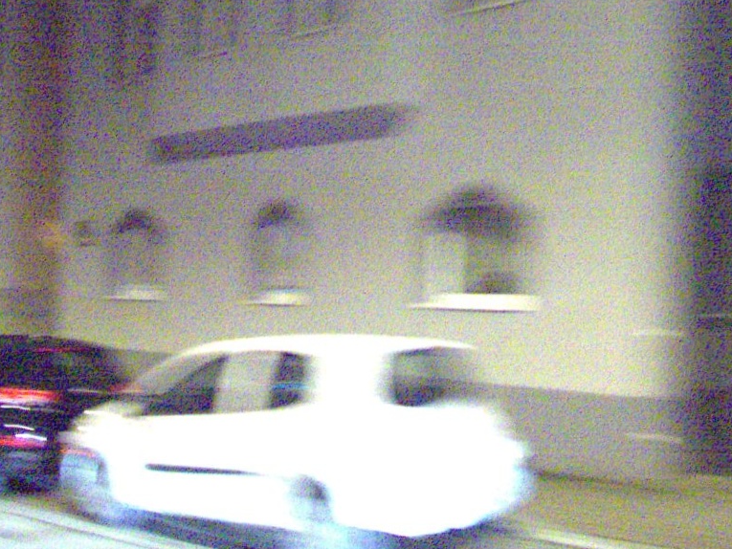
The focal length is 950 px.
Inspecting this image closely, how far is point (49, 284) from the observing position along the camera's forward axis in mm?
18063

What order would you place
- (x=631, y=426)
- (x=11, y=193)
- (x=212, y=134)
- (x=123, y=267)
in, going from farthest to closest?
(x=11, y=193) > (x=123, y=267) > (x=212, y=134) > (x=631, y=426)

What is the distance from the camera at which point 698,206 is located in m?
9.03

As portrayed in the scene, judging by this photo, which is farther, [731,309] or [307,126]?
[307,126]

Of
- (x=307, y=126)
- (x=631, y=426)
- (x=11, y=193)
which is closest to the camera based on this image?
(x=631, y=426)

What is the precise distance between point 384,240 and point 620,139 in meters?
2.85

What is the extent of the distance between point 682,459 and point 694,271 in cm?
174

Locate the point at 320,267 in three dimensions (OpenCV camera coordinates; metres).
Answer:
(-0.54, -0.08, 11.19)

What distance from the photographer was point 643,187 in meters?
8.69

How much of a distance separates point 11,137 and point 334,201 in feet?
29.6

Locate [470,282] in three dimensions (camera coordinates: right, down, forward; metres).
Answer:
(1.14, 0.09, 10.51)

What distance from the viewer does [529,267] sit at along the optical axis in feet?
30.7

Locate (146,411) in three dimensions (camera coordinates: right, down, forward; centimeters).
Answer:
(-165, 100, 711)

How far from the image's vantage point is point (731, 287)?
1035cm

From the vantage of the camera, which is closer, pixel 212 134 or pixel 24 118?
pixel 212 134

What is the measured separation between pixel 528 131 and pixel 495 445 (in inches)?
154

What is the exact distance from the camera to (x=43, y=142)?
709 inches

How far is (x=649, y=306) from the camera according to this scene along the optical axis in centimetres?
861

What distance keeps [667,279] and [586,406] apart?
4.47 ft

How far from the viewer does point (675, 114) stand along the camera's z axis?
351 inches

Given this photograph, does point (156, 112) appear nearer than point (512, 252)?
No

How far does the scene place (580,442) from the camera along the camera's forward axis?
8958mm

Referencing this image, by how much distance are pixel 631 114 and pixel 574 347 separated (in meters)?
2.15
